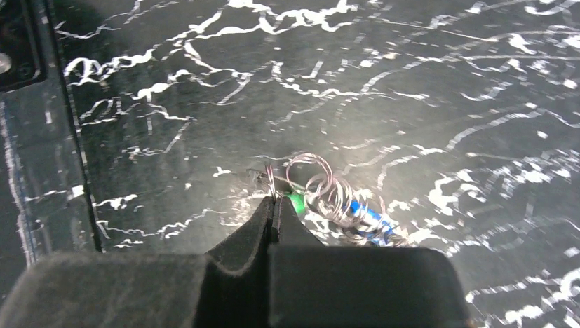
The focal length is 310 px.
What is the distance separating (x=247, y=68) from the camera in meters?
0.281

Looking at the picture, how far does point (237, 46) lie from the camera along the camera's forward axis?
283mm

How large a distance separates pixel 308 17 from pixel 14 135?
31.1cm

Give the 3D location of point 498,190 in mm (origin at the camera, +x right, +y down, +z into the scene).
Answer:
(181, 23, 259)

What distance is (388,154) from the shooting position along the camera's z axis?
268mm

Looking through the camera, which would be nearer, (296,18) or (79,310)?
(79,310)

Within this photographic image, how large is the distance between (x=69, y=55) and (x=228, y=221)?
22.6 cm

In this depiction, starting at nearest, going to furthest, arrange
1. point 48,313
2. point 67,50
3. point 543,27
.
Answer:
point 48,313
point 543,27
point 67,50

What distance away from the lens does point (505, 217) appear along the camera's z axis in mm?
258

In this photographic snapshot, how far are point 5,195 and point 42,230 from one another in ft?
0.168

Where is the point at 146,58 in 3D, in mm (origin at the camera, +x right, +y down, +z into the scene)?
(-137, -101, 290)

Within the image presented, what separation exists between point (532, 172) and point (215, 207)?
0.920 ft

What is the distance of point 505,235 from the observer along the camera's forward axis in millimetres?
258

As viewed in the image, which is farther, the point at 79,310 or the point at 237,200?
the point at 237,200

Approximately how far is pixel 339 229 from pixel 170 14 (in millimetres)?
256

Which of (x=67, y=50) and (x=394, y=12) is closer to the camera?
(x=394, y=12)

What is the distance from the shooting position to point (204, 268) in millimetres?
35

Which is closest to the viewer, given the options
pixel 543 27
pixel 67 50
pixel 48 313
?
pixel 48 313

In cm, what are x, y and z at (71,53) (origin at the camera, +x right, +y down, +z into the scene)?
(-21.4, -10.8, 29.7)

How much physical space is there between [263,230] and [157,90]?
0.797ft

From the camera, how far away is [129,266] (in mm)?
33

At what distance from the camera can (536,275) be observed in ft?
0.837

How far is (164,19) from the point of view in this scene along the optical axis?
290 millimetres
